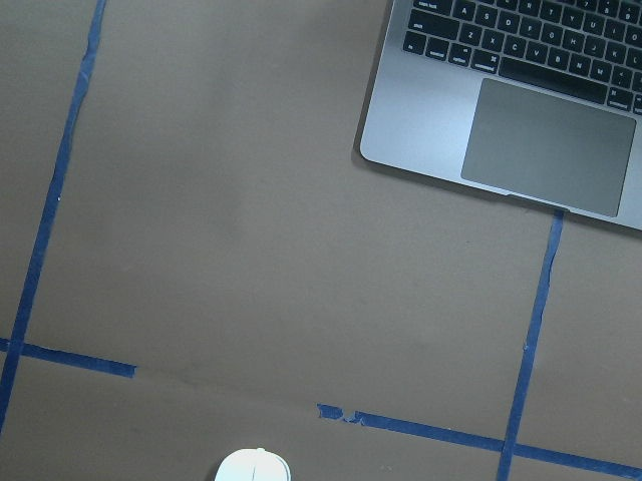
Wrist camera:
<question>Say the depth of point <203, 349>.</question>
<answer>36.3 cm</answer>
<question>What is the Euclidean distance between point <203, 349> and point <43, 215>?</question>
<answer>16.0 cm</answer>
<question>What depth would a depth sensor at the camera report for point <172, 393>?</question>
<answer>36.1 cm</answer>
